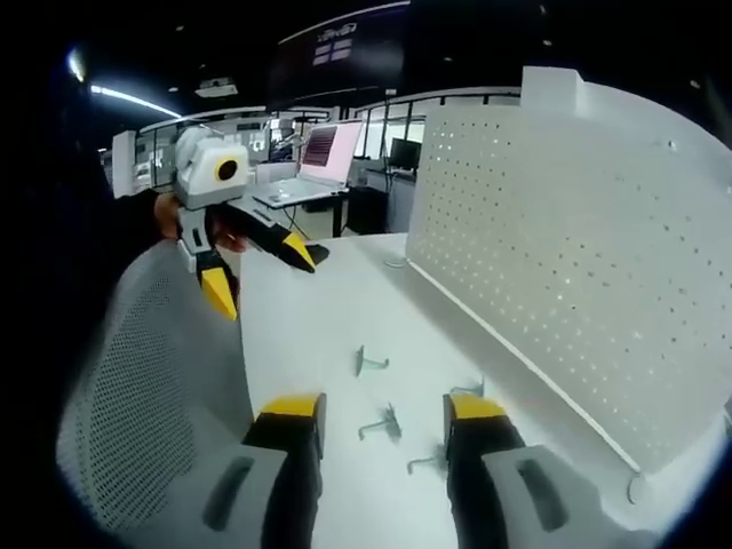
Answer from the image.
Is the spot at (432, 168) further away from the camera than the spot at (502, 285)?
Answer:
Yep
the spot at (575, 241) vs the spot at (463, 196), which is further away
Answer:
The spot at (463, 196)
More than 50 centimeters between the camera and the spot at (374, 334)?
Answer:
Nope
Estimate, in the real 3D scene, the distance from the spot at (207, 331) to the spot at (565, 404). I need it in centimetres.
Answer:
55.2 centimeters
